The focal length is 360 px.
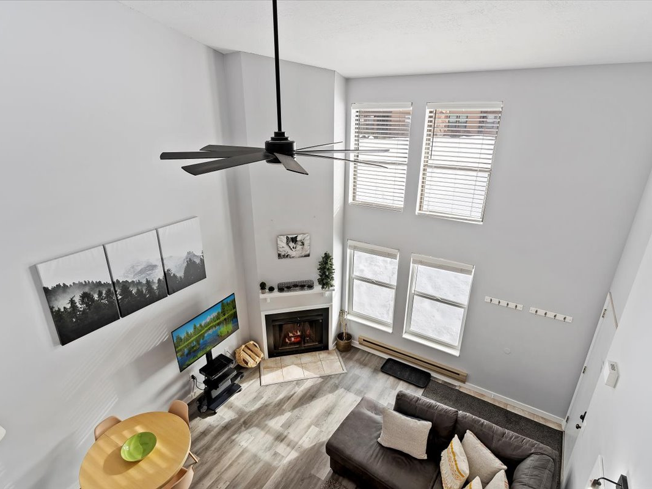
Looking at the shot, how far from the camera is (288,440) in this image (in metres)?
4.49

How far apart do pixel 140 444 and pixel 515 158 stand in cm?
510

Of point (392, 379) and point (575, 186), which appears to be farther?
point (392, 379)

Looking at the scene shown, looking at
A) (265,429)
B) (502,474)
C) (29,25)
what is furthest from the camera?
(265,429)

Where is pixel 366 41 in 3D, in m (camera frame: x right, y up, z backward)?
(0.38, 1.89, -3.33)

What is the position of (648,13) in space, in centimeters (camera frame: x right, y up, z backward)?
(204, 146, -233)

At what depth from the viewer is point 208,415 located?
15.8 feet

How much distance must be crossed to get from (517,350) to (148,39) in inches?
224

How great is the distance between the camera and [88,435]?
3.66m

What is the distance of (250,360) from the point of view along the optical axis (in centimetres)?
552

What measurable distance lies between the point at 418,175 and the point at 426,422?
3074 millimetres

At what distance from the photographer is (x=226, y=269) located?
5.15 m

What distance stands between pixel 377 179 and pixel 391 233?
2.76ft

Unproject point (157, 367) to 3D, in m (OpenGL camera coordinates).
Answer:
(-2.11, -1.53, -4.38)

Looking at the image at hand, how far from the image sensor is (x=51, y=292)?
312cm

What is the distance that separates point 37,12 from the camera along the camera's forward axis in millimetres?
2710

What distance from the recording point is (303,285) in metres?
5.50

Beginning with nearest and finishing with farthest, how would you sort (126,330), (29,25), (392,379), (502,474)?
(29,25) → (502,474) → (126,330) → (392,379)

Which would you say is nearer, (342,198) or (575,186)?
(575,186)

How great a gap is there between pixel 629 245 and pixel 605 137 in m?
1.13

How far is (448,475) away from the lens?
137 inches

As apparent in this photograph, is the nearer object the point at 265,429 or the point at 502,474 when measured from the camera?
the point at 502,474

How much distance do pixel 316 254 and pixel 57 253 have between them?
325cm
